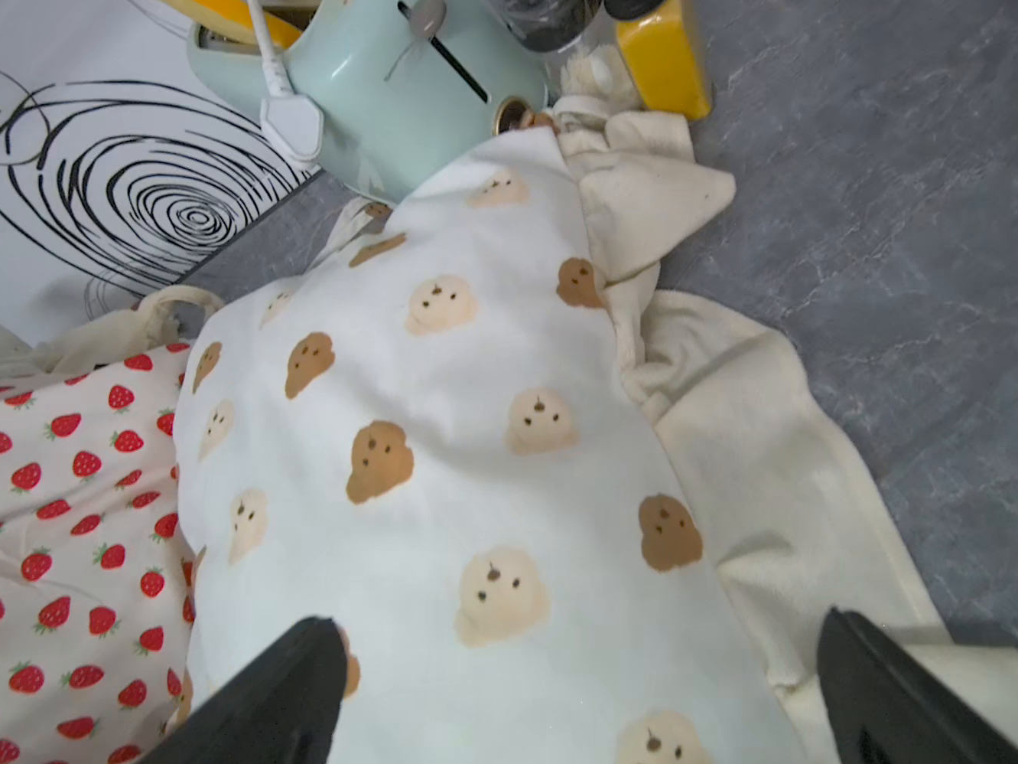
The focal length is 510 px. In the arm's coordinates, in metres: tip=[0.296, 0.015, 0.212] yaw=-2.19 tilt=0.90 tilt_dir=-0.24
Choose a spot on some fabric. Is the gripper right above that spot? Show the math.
Fabric: at (429, 481)
Spot straight below the gripper: (740, 588)
Offset right in the picture ≈ -0.124 m
Offset up in the picture ≈ 0.043 m
Picture right, in the arm's axes = (cos(yaw), sin(yaw)) = (cos(-2.19), sin(-2.19)) = (-0.580, -0.814)
Picture up, in the arm's axes = (-sin(yaw), cos(yaw)) = (0.814, -0.580)
Move = offset right × picture right + offset up × picture up = -0.124 × (-0.580, -0.814) + 0.043 × (0.814, -0.580) = (0.107, 0.076) m
Goal = tip + move = (0.296, 0.015) + (0.107, 0.076) = (0.403, 0.091) m
Length of the move = √(0.107² + 0.076²) = 0.131 m
Lined up (within 0.02 m)? 0.131 ≥ 0.02, so no
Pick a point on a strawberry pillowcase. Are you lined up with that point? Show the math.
Strawberry pillowcase: at (26, 561)
Spot straight below the gripper: (740, 588)
Offset right in the picture ≈ -0.444 m
Offset up in the picture ≈ 0.006 m
Picture right, in the arm's axes = (cos(yaw), sin(yaw)) = (cos(-2.19), sin(-2.19)) = (-0.580, -0.814)
Picture up, in the arm's axes = (-sin(yaw), cos(yaw)) = (0.814, -0.580)
Move = offset right × picture right + offset up × picture up = -0.444 × (-0.580, -0.814) + 0.006 × (0.814, -0.580) = (0.262, 0.358) m
Goal = tip + move = (0.296, 0.015) + (0.262, 0.358) = (0.558, 0.373) m
Length of the move = √(0.262² + 0.358²) = 0.444 m
Lined up (within 0.02 m)? 0.444 ≥ 0.02, so no
